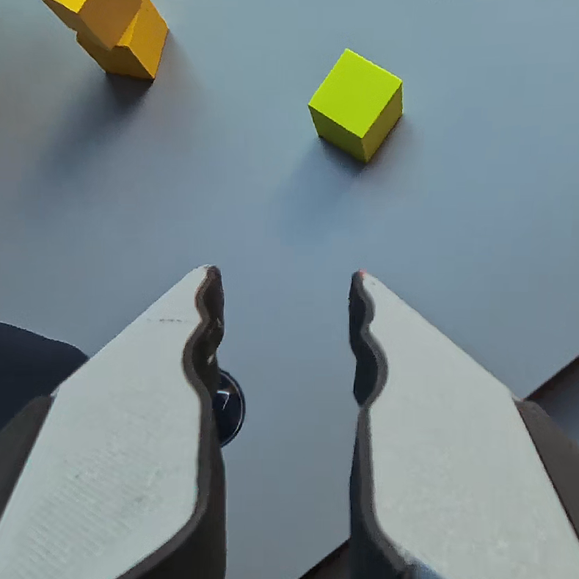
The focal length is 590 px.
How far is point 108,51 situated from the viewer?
0.253 m

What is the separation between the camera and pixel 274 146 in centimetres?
25.6

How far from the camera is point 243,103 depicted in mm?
262

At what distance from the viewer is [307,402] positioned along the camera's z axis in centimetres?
23.4

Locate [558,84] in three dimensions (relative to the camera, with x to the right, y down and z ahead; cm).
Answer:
(10.4, -7.9, 23.8)

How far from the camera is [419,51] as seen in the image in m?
0.251

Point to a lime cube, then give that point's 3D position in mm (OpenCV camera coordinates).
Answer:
(357, 104), at (25, -67, 224)

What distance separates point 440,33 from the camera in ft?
0.822

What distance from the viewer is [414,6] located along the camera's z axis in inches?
10.02

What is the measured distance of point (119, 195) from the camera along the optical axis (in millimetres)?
266

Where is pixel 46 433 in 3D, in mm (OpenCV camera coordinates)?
(-36, 21, 85)
